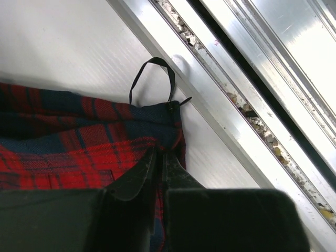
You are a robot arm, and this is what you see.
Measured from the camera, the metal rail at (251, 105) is 0.13m away.
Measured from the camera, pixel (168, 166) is 0.10m away.
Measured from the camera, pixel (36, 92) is 0.16m away.
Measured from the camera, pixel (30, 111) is 0.17m away.
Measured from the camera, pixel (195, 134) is 0.15m away.
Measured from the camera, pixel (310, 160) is 0.13m away.
